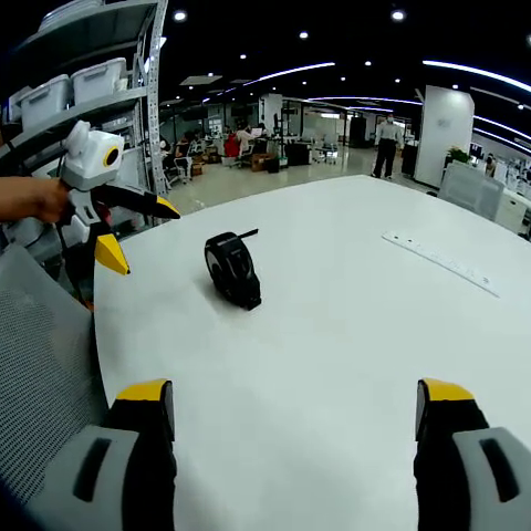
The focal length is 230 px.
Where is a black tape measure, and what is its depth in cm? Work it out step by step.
Pixel: (228, 257)
Edges: (230, 232), (234, 303)
Span in pixels = √((234 − 230)² + (303 − 232)²) = 71 px
Physical span ≈ 9.6 cm
Distance from the camera = focal length × physical span ÷ span in pixels = 230 × 9.6 ÷ 71 = 31.1 cm
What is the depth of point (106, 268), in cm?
38.3
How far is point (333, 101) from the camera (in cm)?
502.0
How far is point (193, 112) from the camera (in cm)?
466.9
